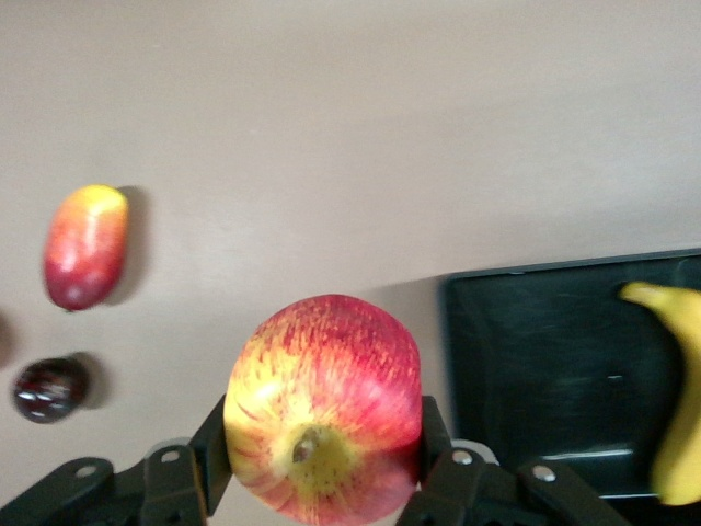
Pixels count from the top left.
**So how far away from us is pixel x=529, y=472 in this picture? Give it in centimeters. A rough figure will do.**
About 11 centimeters from the camera.

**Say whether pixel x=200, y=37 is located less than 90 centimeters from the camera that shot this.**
yes

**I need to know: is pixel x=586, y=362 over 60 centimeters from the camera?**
no

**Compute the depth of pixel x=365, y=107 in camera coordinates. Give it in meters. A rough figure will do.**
The depth is 0.39 meters.

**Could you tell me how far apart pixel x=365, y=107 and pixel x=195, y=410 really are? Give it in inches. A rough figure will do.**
roughly 13 inches

